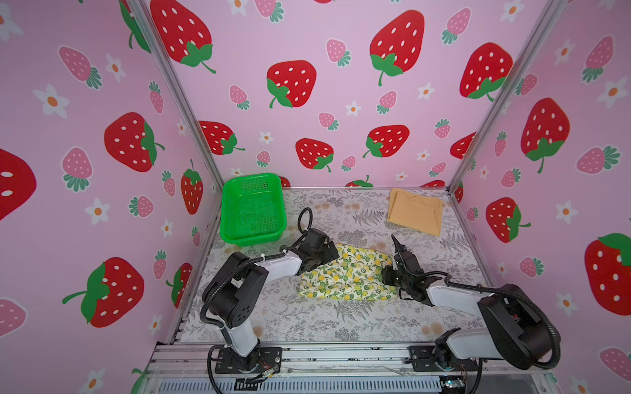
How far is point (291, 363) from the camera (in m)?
0.758
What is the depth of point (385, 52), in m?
0.812
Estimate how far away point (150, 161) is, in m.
0.771
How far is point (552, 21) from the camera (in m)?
0.716
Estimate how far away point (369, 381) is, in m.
0.720
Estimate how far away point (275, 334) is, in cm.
80.7
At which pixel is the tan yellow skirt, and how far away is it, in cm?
(424, 213), 112.0 cm
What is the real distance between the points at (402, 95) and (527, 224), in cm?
62.9
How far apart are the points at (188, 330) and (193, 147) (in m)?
0.720
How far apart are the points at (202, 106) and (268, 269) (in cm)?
77.9
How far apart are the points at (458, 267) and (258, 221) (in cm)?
87.3
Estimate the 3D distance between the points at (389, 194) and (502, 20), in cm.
72.4
